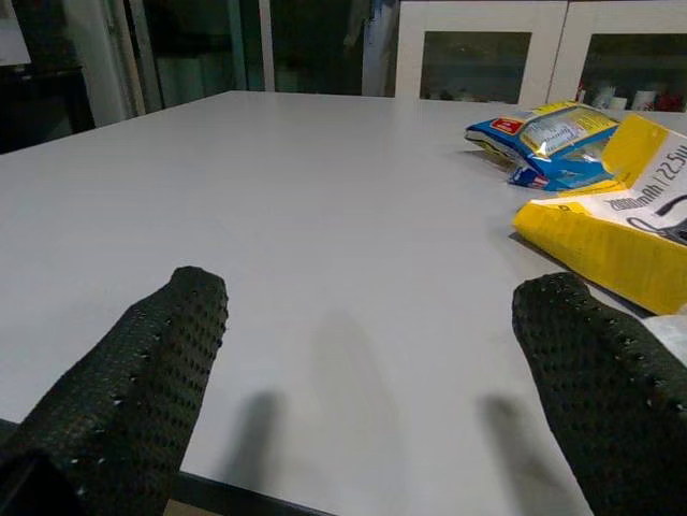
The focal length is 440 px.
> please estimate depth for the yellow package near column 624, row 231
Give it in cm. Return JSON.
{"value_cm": 20.5}
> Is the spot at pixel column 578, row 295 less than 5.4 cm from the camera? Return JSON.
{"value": false}
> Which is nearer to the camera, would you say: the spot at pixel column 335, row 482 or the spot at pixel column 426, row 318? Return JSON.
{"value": "spot at pixel column 335, row 482"}
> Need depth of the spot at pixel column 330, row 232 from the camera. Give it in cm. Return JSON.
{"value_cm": 26.8}
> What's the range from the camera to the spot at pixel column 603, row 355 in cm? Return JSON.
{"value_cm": 7.0}
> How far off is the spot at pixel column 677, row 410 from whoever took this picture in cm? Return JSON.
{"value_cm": 5.6}
